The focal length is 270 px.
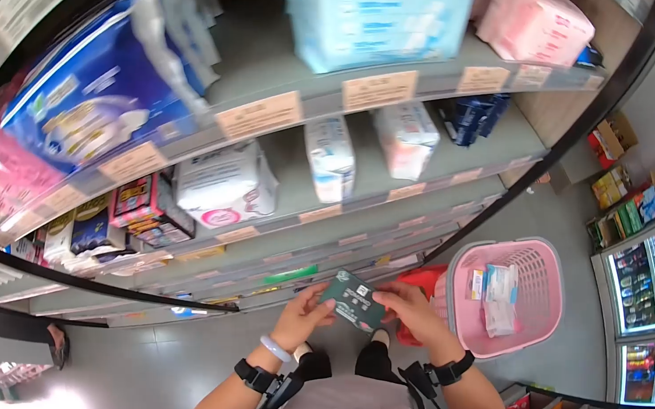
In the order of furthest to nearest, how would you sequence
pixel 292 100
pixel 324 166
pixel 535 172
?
pixel 535 172, pixel 324 166, pixel 292 100

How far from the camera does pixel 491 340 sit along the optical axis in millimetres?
662

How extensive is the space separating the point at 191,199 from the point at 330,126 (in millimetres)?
179

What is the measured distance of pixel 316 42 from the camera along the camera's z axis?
16.3 centimetres

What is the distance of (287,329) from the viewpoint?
0.368 m

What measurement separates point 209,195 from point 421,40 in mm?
256

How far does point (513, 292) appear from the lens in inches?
29.38

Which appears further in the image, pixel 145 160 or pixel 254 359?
pixel 254 359

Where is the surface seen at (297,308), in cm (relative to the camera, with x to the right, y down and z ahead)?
(-4.5, 15.8, 39.4)

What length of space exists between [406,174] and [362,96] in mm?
190

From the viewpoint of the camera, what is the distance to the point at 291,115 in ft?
0.603

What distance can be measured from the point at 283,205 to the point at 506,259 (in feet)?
2.641

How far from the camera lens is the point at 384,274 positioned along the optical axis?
1215 millimetres

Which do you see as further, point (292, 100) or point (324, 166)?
point (324, 166)

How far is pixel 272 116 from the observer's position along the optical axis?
18.0cm

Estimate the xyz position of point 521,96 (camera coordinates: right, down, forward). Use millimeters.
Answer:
(392, -220, 416)

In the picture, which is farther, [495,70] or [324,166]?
[324,166]

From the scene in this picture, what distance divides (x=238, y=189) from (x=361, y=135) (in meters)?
0.202

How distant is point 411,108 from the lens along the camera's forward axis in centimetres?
31.5

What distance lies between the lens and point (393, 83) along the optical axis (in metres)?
0.178

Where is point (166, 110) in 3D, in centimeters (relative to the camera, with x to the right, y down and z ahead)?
(-10.2, -6.1, 14.5)

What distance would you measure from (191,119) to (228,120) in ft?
0.085

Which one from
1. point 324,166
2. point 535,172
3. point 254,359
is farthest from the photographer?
point 535,172
